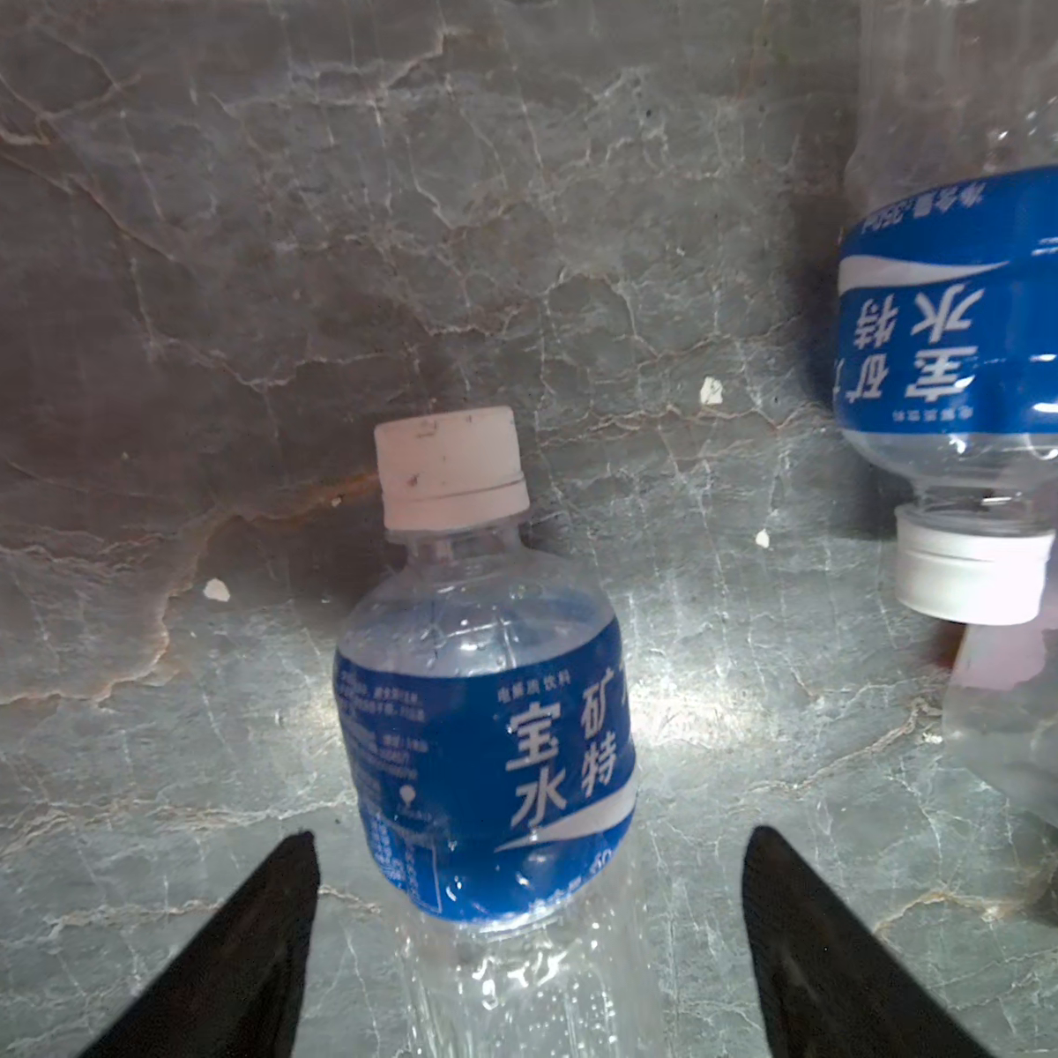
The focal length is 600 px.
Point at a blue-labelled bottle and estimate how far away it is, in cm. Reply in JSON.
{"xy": [480, 659], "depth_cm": 10.8}
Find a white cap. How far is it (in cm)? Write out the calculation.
Position in the image: (450, 472)
Endpoints: (380, 481), (519, 462)
Size in the image = sqrt((519 - 380)^2 + (481 - 462)^2) = 140 px
True size ≈ 2.8 cm
Distance = focal length * true size / size in the image = 600 * 2.8 / 140 = 12.0 cm
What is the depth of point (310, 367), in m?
0.152
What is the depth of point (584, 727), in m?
0.114
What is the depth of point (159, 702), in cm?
16.0
